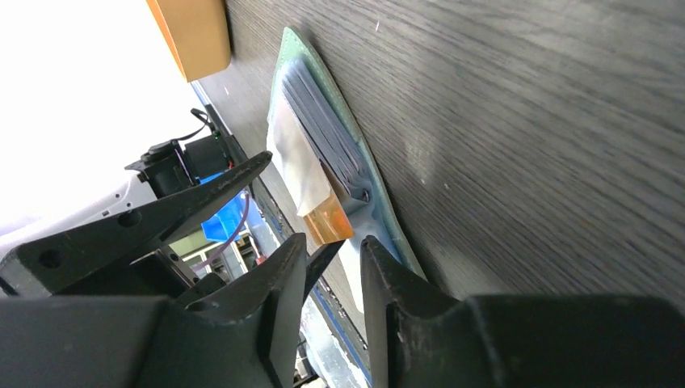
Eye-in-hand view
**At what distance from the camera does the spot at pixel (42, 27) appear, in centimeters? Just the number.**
58.6

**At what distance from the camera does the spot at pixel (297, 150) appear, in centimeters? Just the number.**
16.8

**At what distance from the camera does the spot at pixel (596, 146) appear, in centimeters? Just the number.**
6.3

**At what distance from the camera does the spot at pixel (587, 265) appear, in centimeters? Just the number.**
7.5

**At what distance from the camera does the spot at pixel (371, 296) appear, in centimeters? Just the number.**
11.0

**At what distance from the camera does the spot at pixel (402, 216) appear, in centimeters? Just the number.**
14.3

